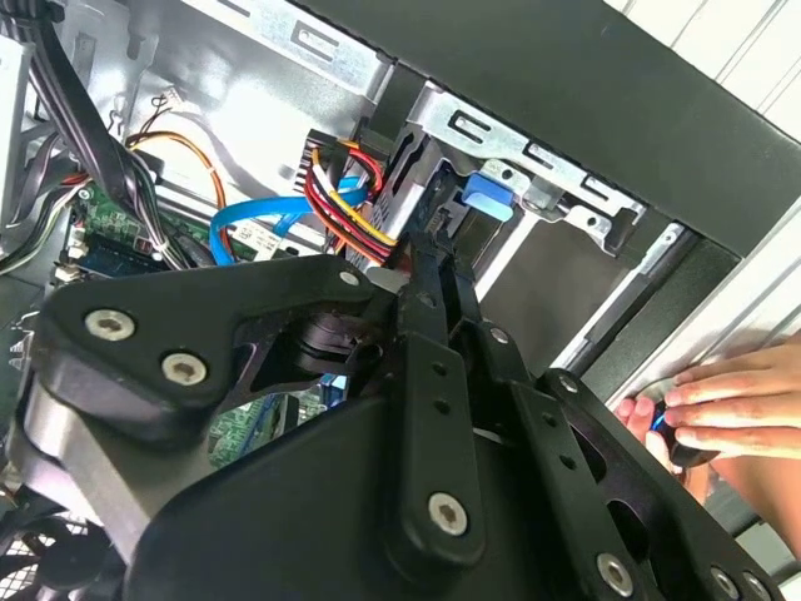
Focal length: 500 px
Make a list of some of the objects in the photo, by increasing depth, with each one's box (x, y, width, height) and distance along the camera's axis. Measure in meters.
- blue plastic latch: [463, 174, 51, 49]; 0.157 m
- black cable bundle: [0, 0, 189, 269]; 0.163 m
- blue flat cable: [209, 178, 159, 87]; 0.207 m
- black cable bundle: [11, 133, 49, 92]; 0.213 m
- black cable bundle: [0, 188, 79, 87]; 0.288 m
- green circuit board: [80, 184, 177, 76]; 0.301 m
- black computer fan: [0, 506, 125, 95]; 0.325 m
- green circuit board: [209, 399, 63, 69]; 0.405 m

